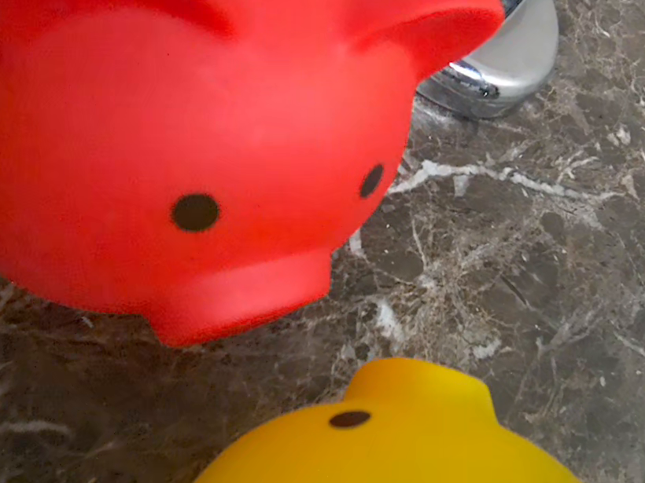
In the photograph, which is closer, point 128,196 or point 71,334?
point 128,196

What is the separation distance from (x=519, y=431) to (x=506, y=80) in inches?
5.80

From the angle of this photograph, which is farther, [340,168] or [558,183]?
[558,183]

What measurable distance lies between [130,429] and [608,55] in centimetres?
35.2

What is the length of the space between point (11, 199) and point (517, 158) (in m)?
0.23

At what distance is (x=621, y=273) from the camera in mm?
262

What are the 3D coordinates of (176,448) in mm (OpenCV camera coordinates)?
(-38, 51, 151)

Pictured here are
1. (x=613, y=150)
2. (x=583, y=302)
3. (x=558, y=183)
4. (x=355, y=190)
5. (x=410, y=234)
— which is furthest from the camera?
(x=613, y=150)

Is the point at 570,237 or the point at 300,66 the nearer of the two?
the point at 300,66

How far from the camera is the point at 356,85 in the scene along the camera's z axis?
92 millimetres

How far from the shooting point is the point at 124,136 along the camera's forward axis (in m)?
0.08

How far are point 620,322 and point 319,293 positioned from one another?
0.20m

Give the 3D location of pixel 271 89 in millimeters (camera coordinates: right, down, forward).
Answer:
(-8, -22, 83)

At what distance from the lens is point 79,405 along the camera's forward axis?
5.70 inches

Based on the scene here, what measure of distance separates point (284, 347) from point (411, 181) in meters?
0.09

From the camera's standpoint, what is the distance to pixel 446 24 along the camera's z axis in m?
0.09

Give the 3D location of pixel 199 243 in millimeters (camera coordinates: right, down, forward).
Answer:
(-20, 0, 92)

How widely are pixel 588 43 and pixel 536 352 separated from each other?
0.22m

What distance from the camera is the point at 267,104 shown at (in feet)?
0.27

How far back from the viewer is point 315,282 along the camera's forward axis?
0.373 feet

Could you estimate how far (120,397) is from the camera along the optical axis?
0.15 meters

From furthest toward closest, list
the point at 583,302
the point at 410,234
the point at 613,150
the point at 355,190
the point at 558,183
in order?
the point at 613,150
the point at 558,183
the point at 583,302
the point at 410,234
the point at 355,190

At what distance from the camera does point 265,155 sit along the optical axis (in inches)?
3.40
